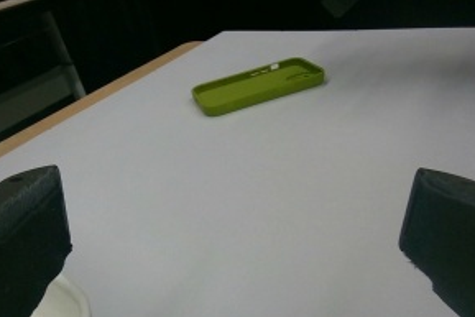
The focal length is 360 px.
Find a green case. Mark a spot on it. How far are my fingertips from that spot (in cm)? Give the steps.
Where the fingertips would meet: pixel (239, 202), depth ≈ 11.2 cm
Green case: pixel (227, 94), depth ≈ 44.6 cm
Forward = object depth - fingertip depth = 44.6 - 11.2 = 33.4 cm
Right of the fingertips ≈ 1.5 cm
Down from the fingertips ≈ -12.9 cm
Distance = √(forward² + right² + down²) = √(33.4² + 1.5² + (-12.9)²) = 35.8 cm
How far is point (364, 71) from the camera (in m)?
0.436
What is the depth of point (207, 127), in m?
0.392
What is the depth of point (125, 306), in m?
0.223
